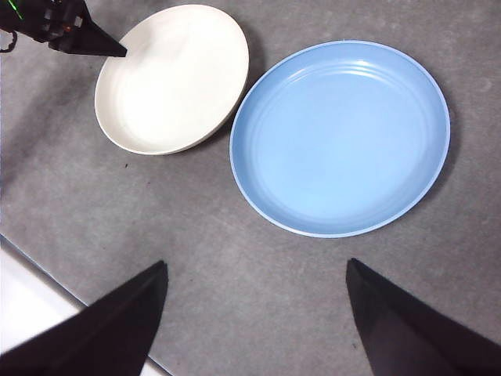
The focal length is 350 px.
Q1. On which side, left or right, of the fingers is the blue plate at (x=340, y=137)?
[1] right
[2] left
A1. [1] right

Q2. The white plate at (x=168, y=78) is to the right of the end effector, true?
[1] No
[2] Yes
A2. [1] No

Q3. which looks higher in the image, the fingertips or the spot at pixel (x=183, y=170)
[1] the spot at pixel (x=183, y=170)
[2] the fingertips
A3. [1] the spot at pixel (x=183, y=170)

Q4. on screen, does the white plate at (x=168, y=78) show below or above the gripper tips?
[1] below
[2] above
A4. [2] above

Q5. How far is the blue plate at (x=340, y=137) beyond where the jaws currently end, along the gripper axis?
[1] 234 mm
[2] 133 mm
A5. [1] 234 mm

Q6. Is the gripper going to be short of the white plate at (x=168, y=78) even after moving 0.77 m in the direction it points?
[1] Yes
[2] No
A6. [2] No

